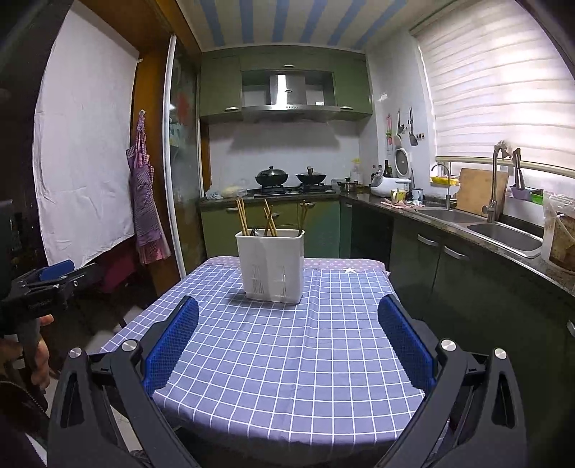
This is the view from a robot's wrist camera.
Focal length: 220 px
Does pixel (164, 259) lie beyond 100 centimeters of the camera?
yes
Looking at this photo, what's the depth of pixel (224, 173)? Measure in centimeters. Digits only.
233.3
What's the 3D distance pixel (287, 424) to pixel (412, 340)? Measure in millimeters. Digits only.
241
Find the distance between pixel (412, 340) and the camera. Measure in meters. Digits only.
0.073
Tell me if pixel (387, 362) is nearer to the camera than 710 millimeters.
yes
